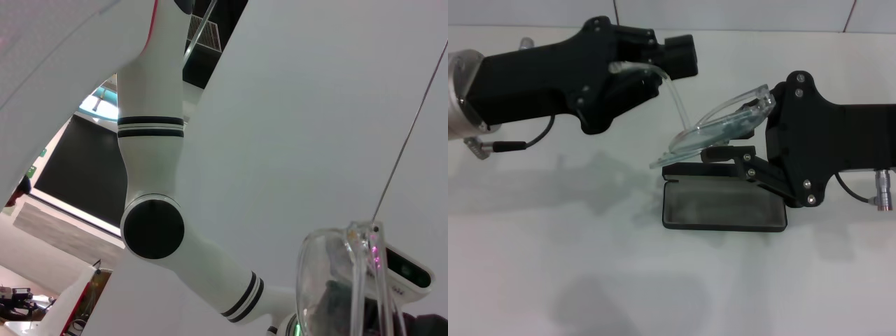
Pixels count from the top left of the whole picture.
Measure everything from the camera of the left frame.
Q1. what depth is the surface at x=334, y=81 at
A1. About 31.1 in.

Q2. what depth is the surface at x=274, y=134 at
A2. About 30.6 in.

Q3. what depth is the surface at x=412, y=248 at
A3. About 28.3 in.

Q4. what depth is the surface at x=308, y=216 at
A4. About 29.2 in.

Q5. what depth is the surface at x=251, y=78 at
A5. About 31.6 in.

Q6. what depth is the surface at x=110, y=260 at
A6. About 172.4 in.

